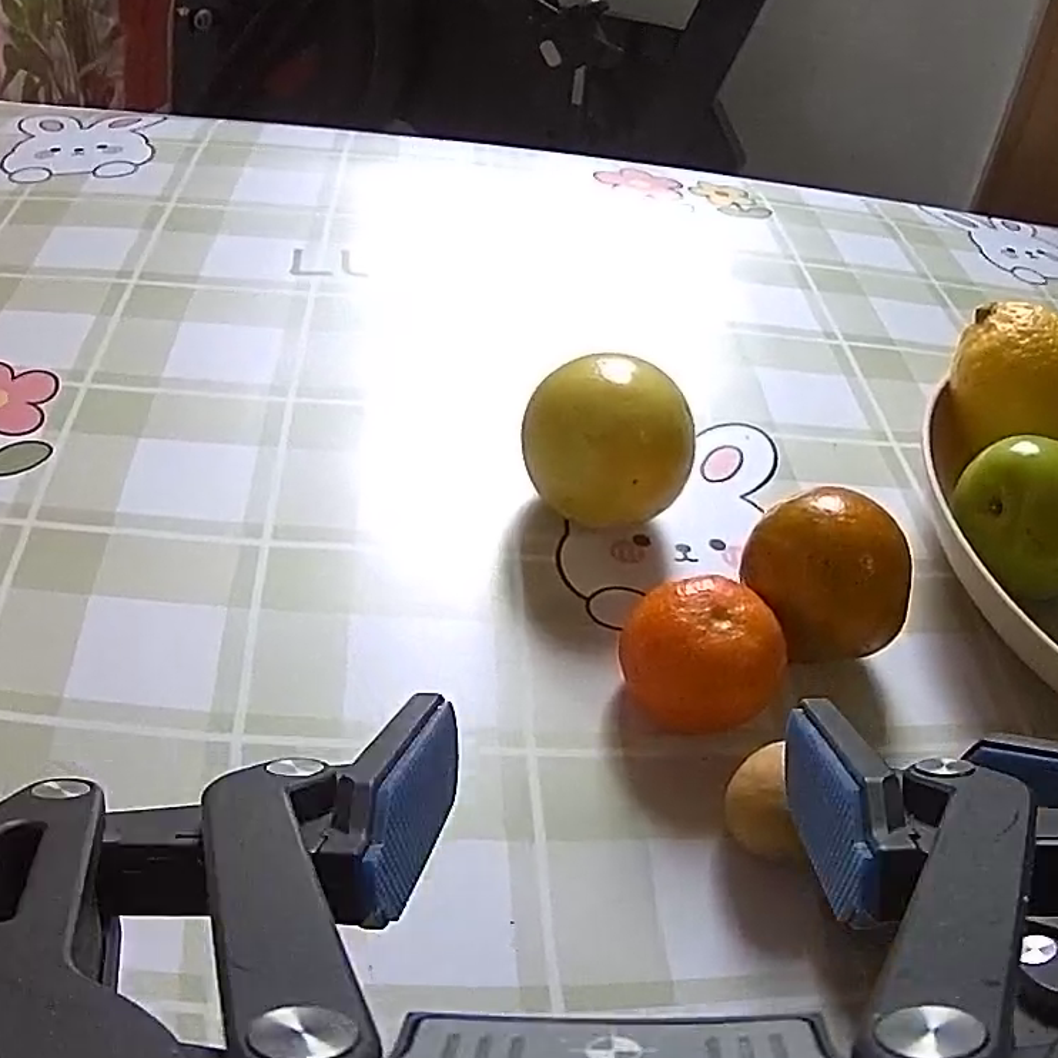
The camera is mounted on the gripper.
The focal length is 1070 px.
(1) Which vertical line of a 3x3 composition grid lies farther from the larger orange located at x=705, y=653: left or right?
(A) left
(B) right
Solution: A
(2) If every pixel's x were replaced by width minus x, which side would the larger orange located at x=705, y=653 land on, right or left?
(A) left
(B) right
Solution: A
